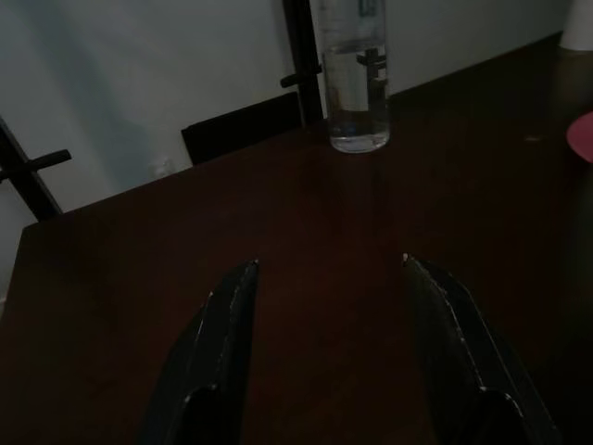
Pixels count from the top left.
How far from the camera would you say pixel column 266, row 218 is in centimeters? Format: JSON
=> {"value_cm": 35.7}
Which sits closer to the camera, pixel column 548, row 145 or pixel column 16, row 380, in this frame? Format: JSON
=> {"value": "pixel column 16, row 380"}
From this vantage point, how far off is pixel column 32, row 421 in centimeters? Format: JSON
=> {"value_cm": 22.0}
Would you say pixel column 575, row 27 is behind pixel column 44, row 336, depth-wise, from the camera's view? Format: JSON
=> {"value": true}
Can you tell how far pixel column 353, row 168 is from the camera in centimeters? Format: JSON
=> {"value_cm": 40.9}
